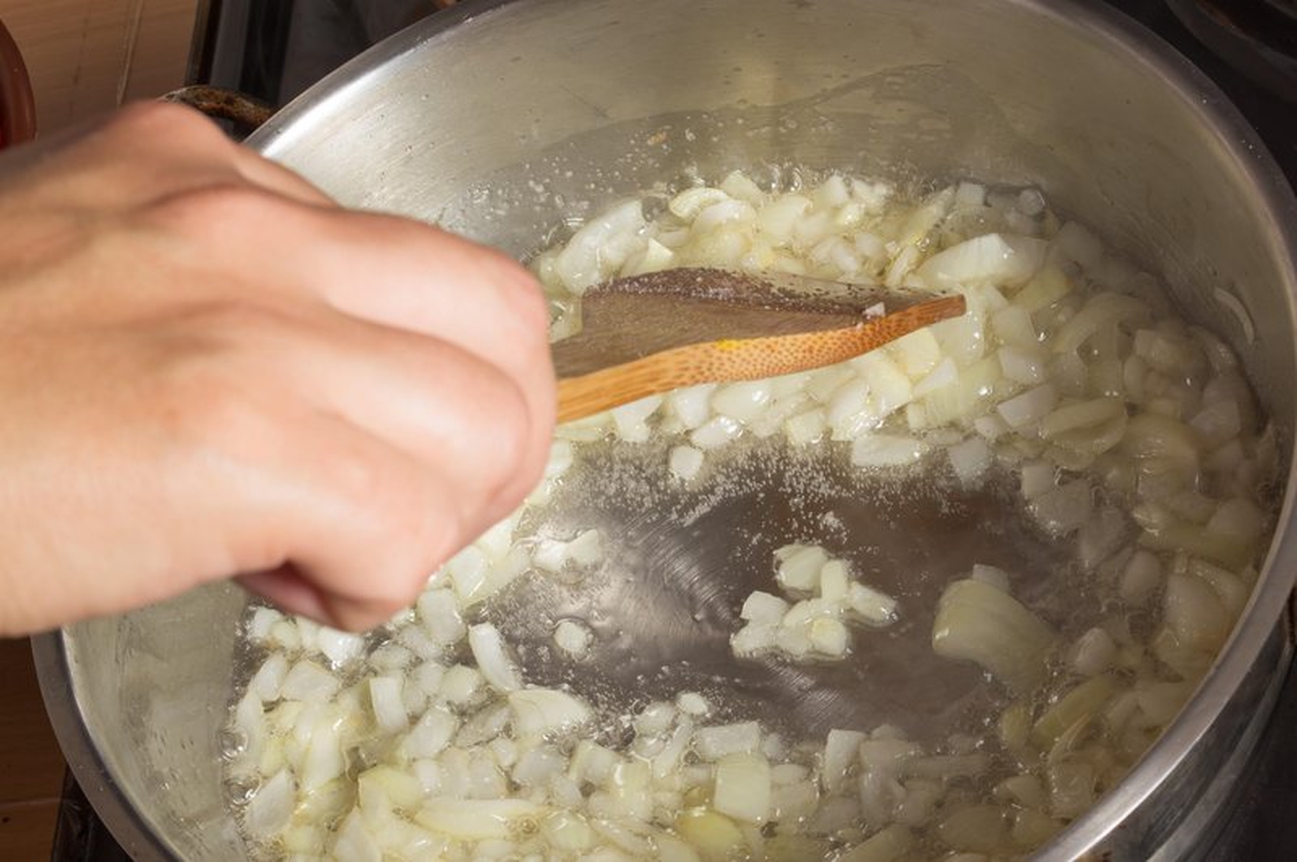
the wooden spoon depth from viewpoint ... 44.1 centimetres
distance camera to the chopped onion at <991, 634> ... 45.7 centimetres
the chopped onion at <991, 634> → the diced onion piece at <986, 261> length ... 9.2 centimetres
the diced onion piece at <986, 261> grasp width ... 1.1 centimetres
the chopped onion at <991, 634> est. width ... 1.5 centimetres
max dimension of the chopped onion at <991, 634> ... 2.6 centimetres
